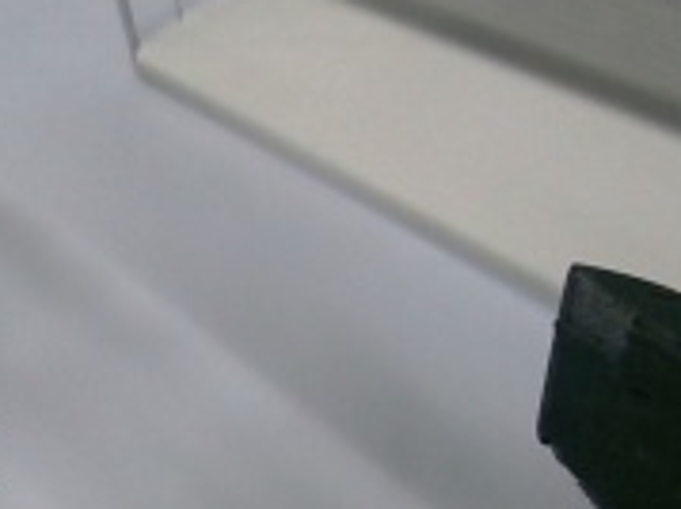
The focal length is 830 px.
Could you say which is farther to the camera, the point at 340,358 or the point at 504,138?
the point at 504,138

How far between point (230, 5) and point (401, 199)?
0.14 m

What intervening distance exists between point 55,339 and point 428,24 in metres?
0.21

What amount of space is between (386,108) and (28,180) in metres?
0.15

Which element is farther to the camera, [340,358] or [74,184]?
[74,184]

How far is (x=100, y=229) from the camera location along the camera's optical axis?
1.028ft

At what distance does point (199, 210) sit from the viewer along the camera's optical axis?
318 millimetres

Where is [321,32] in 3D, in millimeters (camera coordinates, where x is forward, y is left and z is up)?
(368, 10, 97)

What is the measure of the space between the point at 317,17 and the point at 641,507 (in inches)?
12.61

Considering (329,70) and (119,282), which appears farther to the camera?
(329,70)

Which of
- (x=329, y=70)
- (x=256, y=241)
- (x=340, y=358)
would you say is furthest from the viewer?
(x=329, y=70)

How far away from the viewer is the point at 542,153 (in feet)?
1.04

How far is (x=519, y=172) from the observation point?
311 millimetres

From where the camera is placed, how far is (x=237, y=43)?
366mm

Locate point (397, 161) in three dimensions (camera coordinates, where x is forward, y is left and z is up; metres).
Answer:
(0.318, -0.019, 0.034)

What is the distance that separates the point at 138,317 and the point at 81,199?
0.07 metres

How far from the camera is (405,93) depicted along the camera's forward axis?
0.34 m

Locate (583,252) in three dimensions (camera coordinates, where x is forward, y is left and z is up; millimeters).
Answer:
(288, -76, 0)

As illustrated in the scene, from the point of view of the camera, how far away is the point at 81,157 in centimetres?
34.0

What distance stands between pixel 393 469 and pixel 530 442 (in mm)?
41

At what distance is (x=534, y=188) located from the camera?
1.003ft

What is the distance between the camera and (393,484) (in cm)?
24.7

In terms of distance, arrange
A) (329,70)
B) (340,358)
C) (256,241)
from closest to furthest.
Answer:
(340,358)
(256,241)
(329,70)
